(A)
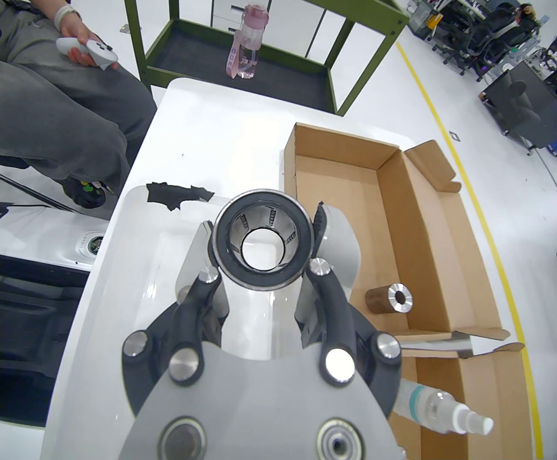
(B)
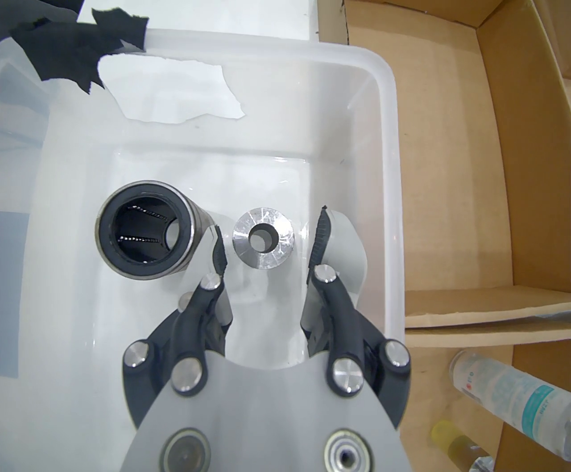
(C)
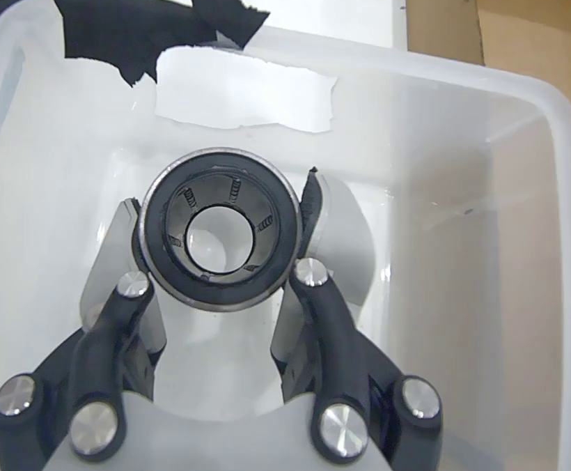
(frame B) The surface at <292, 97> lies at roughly 121 millimetres from the camera.
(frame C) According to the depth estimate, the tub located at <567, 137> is 118 millimetres from the camera.
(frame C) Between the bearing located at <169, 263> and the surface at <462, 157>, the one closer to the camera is the bearing located at <169, 263>.
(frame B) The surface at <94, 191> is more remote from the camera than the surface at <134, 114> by 30 millimetres.
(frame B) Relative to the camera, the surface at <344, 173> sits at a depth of 131 millimetres.
